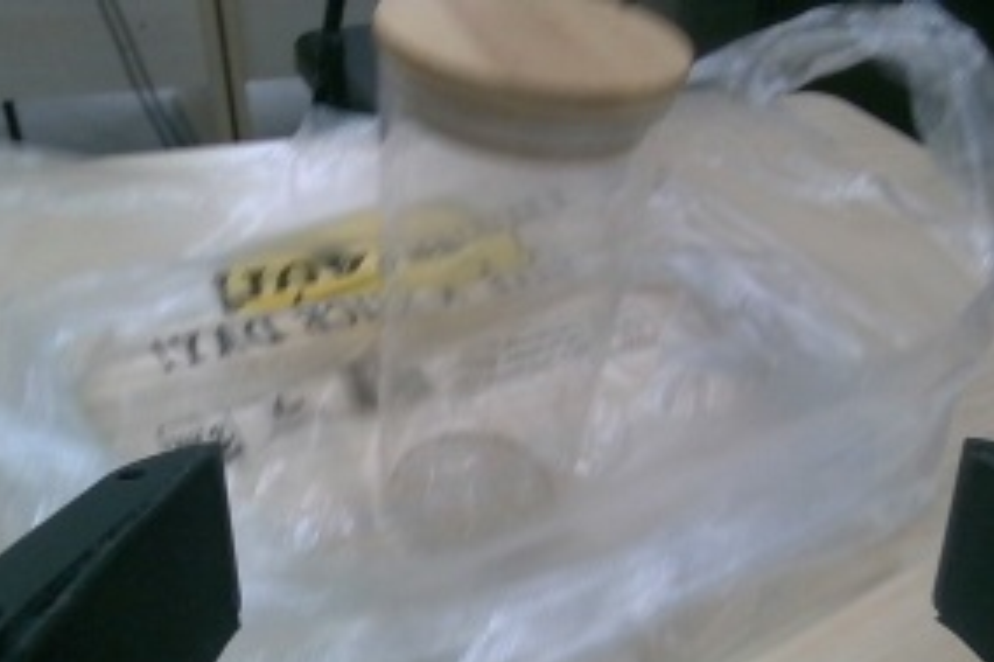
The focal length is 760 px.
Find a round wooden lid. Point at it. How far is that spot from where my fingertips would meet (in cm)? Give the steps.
Where the fingertips would meet: pixel (576, 471), depth: about 11.4 cm
Round wooden lid: pixel (565, 61), depth: about 15.2 cm
Ahead = object depth - fingertip depth = 15.2 - 11.4 = 3.8 cm
Right of the fingertips: about 0.1 cm
Down from the fingertips: about -8.0 cm
Distance = sqrt(ahead^2 + right^2 + down^2) = sqrt(3.8^2 + 0.1^2 + (-8.0)^2) = 8.9 cm
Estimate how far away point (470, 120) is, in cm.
15.1
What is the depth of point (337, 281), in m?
0.304
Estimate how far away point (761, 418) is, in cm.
31.0
